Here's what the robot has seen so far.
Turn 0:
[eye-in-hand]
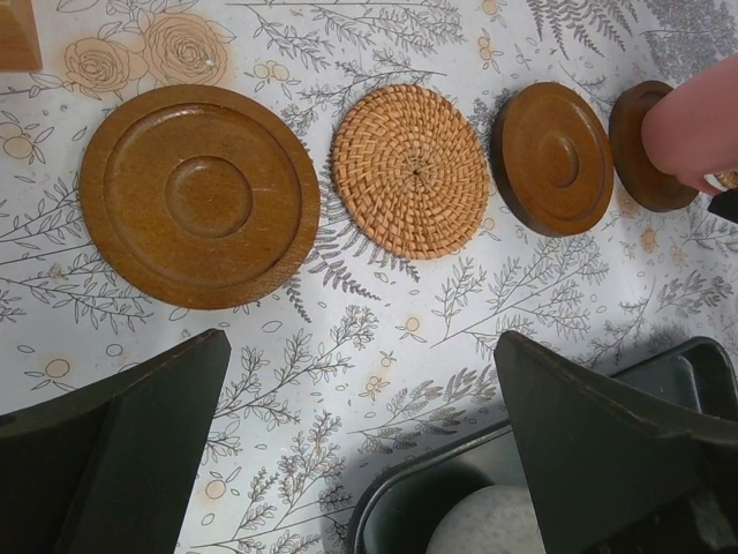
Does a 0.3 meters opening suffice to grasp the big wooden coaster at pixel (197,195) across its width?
yes

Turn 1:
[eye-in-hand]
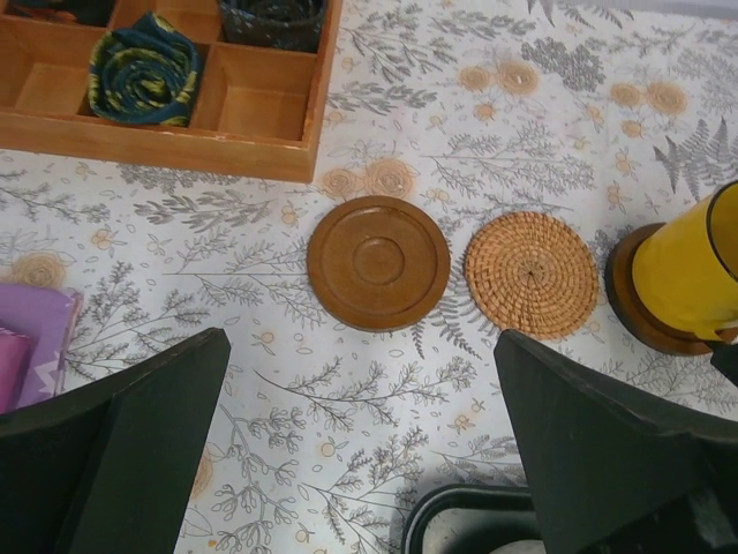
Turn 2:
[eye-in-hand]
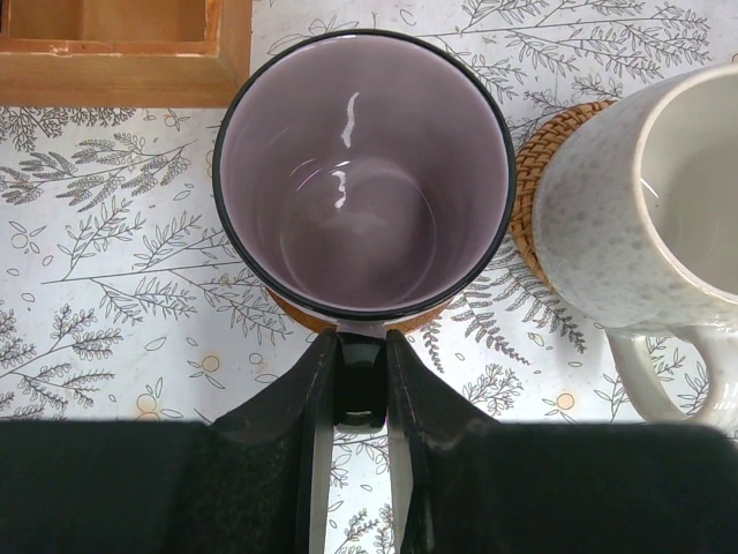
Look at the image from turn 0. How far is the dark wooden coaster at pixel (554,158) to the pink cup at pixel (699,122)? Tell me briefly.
~0.104 meters

